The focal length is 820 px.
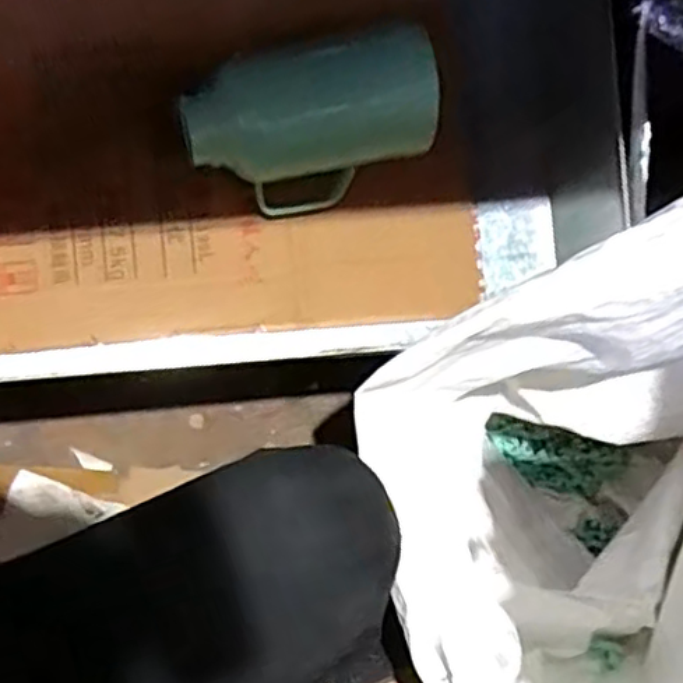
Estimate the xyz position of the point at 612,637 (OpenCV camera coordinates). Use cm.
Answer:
(26.9, 29.6, 82.8)

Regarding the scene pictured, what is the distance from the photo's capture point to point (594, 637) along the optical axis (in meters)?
0.813

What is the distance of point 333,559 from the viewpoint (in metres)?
0.418

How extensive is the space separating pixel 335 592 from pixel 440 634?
0.280 meters

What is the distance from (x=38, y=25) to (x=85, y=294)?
235 millimetres

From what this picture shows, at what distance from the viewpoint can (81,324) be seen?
0.804 meters

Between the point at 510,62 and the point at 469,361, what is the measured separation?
0.324 meters

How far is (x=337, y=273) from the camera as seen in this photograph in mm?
843

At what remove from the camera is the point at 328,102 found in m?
0.799

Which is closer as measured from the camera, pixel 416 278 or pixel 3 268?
pixel 3 268

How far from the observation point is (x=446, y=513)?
772mm

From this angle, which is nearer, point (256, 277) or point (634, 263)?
point (634, 263)

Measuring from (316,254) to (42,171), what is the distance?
279 millimetres

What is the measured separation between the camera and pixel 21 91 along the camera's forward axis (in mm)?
746

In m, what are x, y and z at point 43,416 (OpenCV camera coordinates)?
(-0.333, 0.082, 0.883)

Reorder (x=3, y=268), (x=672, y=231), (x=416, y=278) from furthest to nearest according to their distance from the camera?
(x=416, y=278), (x=3, y=268), (x=672, y=231)

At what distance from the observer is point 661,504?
901 mm

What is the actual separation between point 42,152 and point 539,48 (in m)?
0.488

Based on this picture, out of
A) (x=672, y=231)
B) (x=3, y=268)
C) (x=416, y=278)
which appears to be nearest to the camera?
(x=672, y=231)

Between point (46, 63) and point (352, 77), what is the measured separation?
275 millimetres

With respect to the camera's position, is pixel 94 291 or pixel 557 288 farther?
pixel 94 291

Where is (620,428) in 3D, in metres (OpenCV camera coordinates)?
(0.295, 0.096, 0.920)

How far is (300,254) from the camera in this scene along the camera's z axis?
836mm
